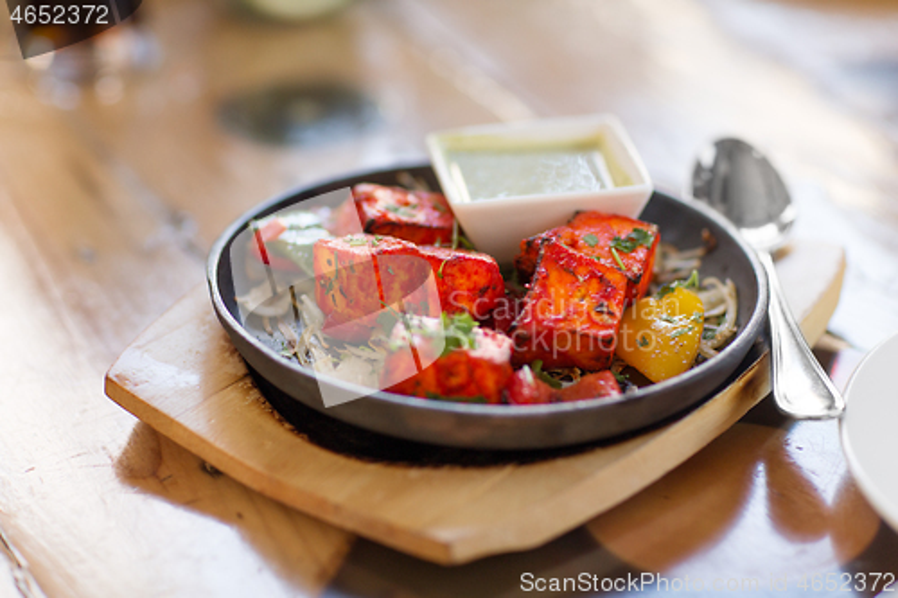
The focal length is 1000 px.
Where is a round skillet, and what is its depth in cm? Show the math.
Location: (509, 419)
Opposite edges: (239, 349), (757, 338)
Apparent size = sqrt((757 - 239)^2 + (349 - 338)^2) = 518 px
True size: about 16.0 cm
Depth = focal length * true size / apparent size = 1000 * 16.0 / 518 = 30.9 cm
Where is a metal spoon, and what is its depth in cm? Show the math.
Location: (767, 232)
Opposite edges: (724, 139), (814, 415)
Apparent size = sqrt((814 - 724)^2 + (415 - 139)^2) = 290 px
True size: about 13.0 cm
Depth = focal length * true size / apparent size = 1000 * 13.0 / 290 = 44.8 cm
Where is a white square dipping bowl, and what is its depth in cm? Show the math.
Location: (512, 184)
Opposite edges: (442, 185), (643, 166)
Apparent size = sqrt((643 - 442)^2 + (185 - 166)^2) = 202 px
True size: about 8.3 cm
Depth = focal length * true size / apparent size = 1000 * 8.3 / 202 = 41.1 cm
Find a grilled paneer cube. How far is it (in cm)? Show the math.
Location: (397, 282)
Opposite edges: (315, 286), (501, 281)
Apparent size = sqrt((501 - 315)^2 + (286 - 281)^2) = 186 px
True size: about 6.5 cm
Depth = focal length * true size / apparent size = 1000 * 6.5 / 186 = 34.9 cm
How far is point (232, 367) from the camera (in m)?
0.35
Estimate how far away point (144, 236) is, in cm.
48.7
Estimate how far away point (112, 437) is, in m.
0.35
